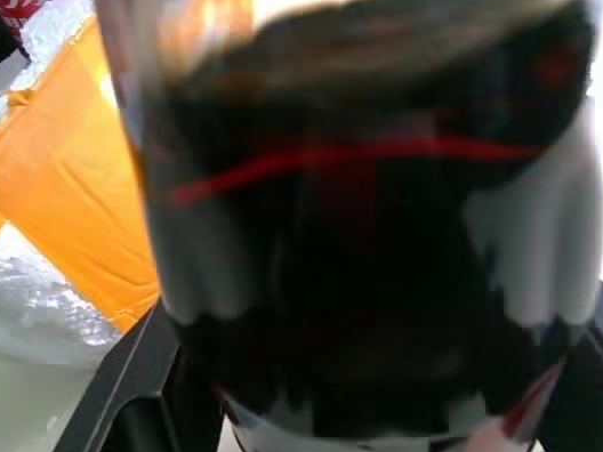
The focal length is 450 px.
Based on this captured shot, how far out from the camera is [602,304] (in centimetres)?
6.6

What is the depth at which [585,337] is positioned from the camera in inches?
2.48

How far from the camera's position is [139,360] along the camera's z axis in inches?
2.49

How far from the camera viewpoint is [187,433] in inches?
2.51

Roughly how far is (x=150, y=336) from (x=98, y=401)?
0.039 ft

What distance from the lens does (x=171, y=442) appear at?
2.40 inches

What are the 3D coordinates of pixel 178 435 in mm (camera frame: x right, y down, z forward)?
(-17, 29, 62)

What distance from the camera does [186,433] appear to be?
0.063 meters

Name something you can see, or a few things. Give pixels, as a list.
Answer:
- dark glass cola bottle (360,249)

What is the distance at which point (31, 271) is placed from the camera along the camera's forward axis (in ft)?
0.348

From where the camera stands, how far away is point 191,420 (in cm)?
6.5

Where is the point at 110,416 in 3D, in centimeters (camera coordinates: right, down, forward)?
(-2.4, 2.4, 5.6)
